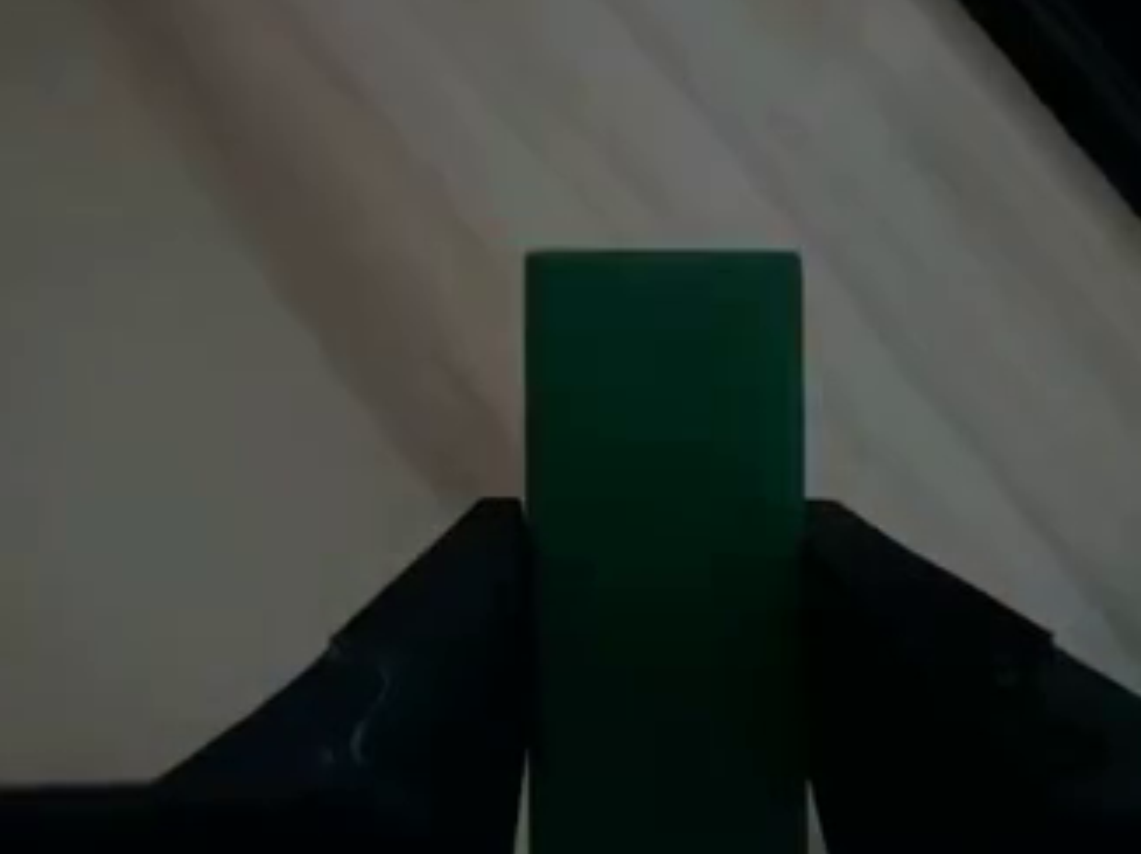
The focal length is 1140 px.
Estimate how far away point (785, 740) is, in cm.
9.1
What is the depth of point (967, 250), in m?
0.368
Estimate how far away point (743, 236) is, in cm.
33.7
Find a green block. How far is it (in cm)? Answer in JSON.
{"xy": [663, 327], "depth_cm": 9.4}
